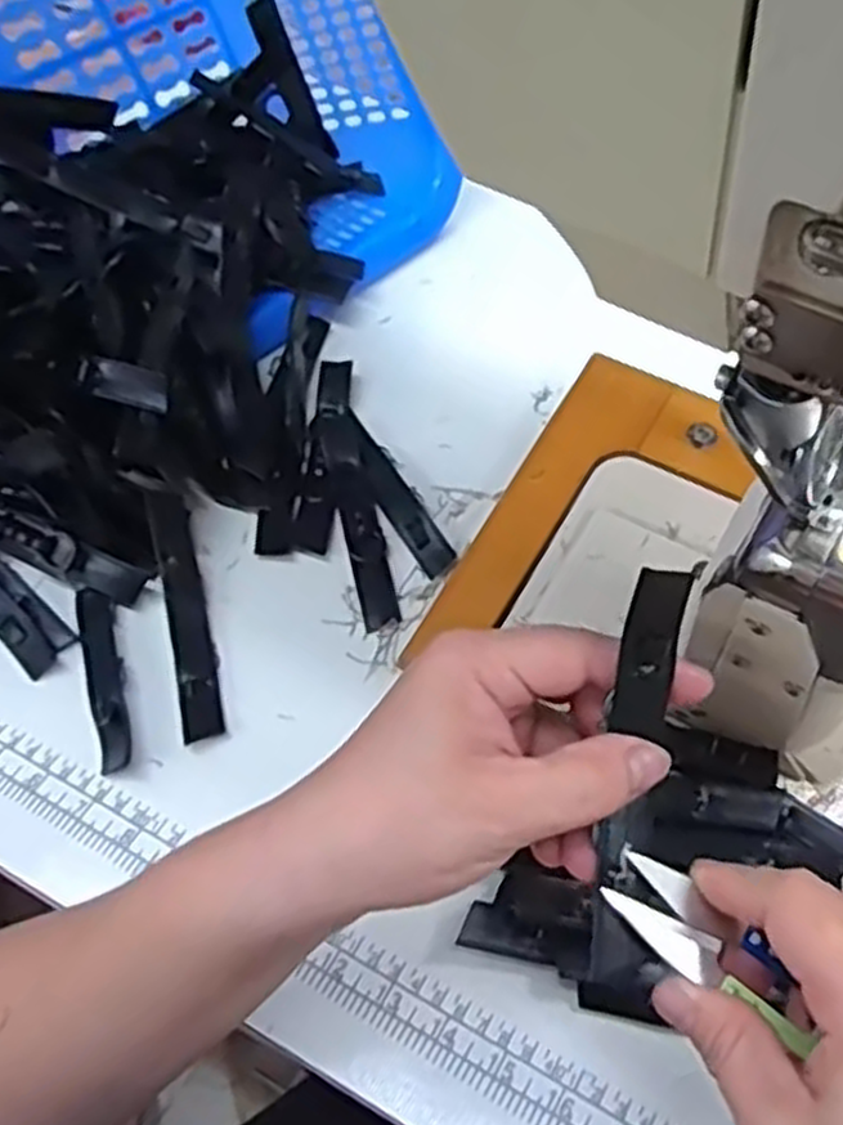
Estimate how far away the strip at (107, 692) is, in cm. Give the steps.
Edge pixels: (93, 590), (117, 772)
True size: about 8.4 cm
Size in pixels = sqrt((117 - 93)^2 + (772 - 590)^2) = 184 px
Focal length: about 980 px
Depth = focal length * true size / size in pixels = 980 * 8.4 / 184 = 44.7 cm
